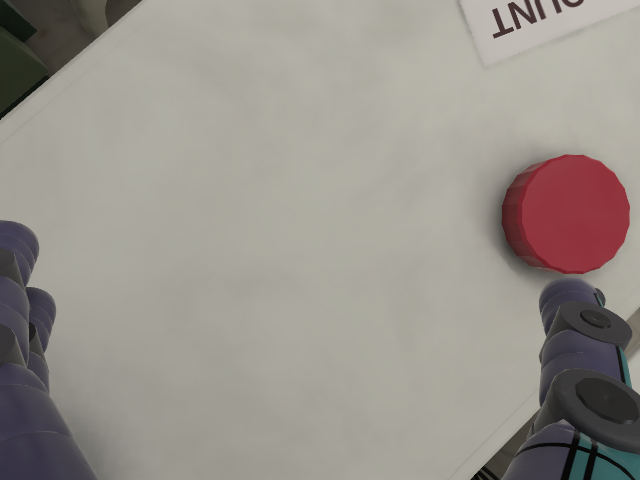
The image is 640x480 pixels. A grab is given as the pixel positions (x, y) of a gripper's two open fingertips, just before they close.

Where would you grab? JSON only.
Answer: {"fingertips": [[552, 150], [564, 279]]}

